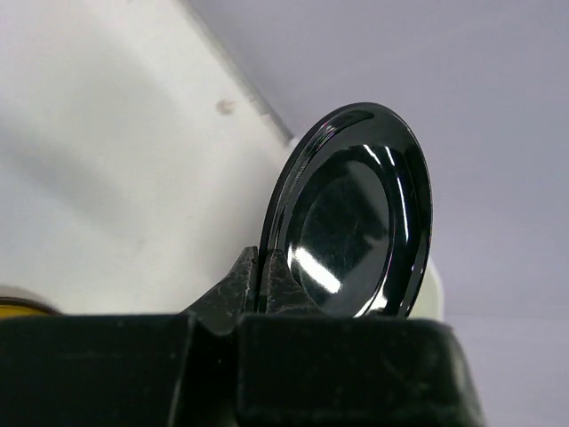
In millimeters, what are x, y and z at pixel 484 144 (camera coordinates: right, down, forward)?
(314, -110, 527)

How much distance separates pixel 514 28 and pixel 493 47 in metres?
0.026

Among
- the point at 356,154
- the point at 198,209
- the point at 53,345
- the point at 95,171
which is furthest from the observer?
the point at 198,209

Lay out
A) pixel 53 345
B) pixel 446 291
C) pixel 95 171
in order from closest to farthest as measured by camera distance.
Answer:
pixel 53 345
pixel 95 171
pixel 446 291

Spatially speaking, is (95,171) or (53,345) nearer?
(53,345)

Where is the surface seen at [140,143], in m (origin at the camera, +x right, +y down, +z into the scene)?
(-0.145, -0.078, 0.369)

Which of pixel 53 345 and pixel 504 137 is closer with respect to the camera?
pixel 53 345

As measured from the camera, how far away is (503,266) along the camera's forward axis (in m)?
0.763

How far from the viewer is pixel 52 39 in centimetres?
30.9

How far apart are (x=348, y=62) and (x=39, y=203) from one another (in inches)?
15.94

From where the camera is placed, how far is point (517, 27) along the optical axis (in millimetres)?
390

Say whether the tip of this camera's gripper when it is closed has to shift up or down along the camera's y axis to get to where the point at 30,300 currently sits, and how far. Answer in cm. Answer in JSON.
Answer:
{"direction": "down", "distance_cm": 4.9}

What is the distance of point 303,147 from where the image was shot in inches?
6.08

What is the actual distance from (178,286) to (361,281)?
0.756ft

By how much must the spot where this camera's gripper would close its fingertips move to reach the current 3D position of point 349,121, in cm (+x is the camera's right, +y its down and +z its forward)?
(4.4, -6.8, 3.7)

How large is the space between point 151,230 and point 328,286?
23.0 centimetres

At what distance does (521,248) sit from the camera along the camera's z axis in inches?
27.54

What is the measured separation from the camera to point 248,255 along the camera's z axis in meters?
0.131

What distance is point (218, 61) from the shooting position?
48.2 cm

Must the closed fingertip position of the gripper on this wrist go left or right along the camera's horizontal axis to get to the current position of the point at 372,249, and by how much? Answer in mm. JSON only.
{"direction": "right", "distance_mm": 69}

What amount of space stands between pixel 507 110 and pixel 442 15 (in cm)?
16.8

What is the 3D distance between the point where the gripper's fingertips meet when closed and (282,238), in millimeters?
26

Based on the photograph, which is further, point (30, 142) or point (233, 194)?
point (233, 194)

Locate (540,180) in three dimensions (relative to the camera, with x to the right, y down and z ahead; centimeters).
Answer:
(41.9, -5.9, 55.2)

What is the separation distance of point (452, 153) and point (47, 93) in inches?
21.44

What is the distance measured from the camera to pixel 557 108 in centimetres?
45.3

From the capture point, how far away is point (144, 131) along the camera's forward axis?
37.4 centimetres
